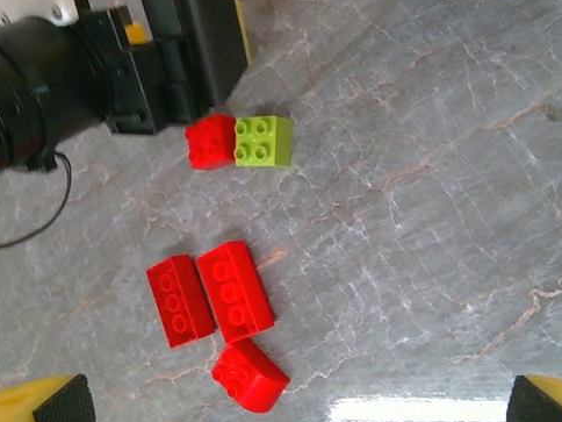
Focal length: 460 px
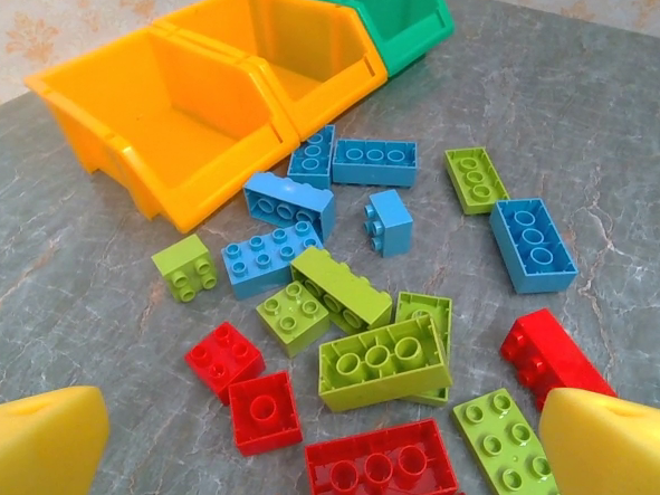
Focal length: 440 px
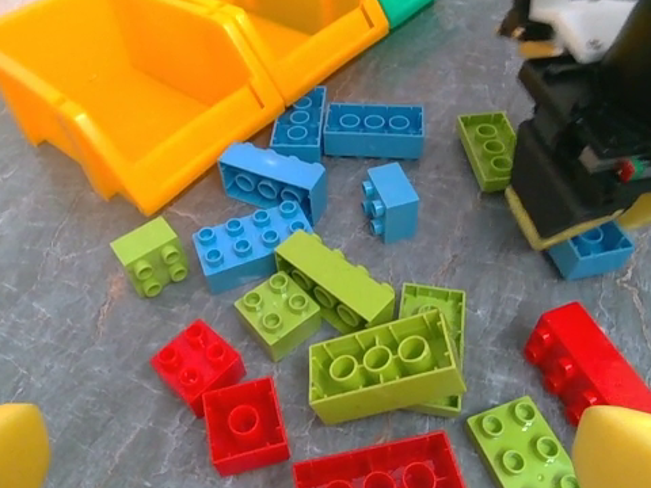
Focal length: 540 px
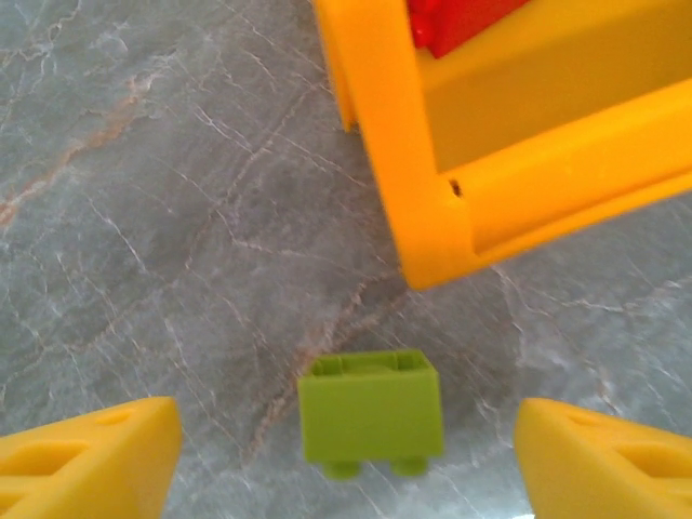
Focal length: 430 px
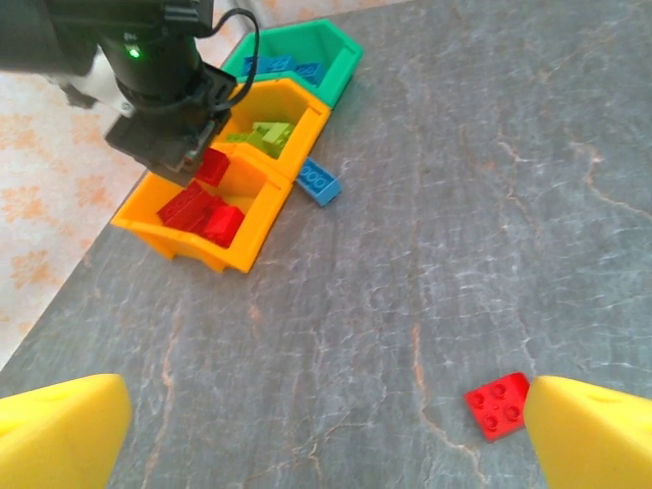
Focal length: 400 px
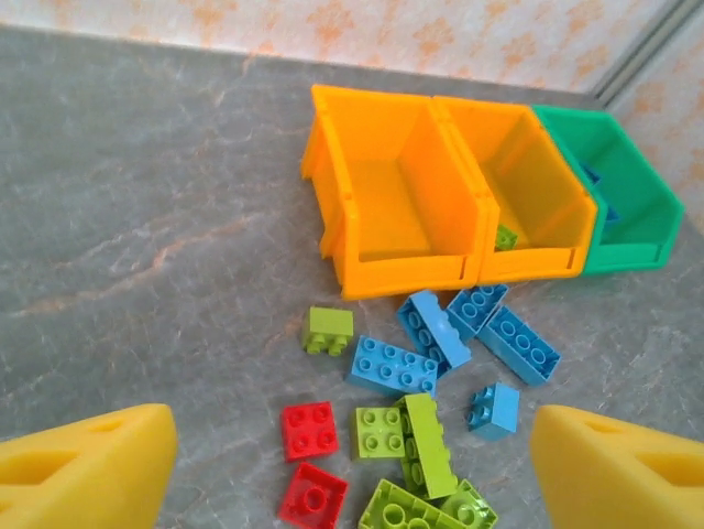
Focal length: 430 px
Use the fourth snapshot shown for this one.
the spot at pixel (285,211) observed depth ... 0.131 m
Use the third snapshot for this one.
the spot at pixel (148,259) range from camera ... 0.277 m
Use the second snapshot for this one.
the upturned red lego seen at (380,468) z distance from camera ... 0.205 m
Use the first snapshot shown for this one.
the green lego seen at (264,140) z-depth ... 0.294 m
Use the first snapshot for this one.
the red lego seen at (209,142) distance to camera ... 0.318 m
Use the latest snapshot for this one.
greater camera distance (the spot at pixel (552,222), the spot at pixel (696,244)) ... the spot at pixel (696,244)
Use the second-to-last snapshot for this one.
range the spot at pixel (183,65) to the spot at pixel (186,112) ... 0.037 m
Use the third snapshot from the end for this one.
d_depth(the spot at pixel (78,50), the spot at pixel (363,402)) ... 0.044 m
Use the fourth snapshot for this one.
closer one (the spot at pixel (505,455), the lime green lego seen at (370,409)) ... the lime green lego seen at (370,409)
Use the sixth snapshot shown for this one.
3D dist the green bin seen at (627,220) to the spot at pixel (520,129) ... 0.160 m
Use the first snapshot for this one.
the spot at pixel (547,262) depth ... 0.223 m
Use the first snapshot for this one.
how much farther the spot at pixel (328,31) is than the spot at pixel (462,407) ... 0.041 m
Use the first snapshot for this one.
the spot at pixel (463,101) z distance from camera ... 0.243 m
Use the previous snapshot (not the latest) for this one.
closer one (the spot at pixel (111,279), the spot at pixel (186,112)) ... the spot at pixel (186,112)
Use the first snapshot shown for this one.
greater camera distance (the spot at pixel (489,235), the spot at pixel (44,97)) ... the spot at pixel (489,235)
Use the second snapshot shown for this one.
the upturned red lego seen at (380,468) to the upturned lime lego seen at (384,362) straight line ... 0.048 m
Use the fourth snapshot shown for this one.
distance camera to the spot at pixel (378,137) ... 0.066 m
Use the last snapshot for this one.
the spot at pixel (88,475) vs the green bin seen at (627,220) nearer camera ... the spot at pixel (88,475)
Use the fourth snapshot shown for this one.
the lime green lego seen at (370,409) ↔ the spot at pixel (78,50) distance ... 0.145 m
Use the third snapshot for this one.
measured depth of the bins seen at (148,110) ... 0.397 m
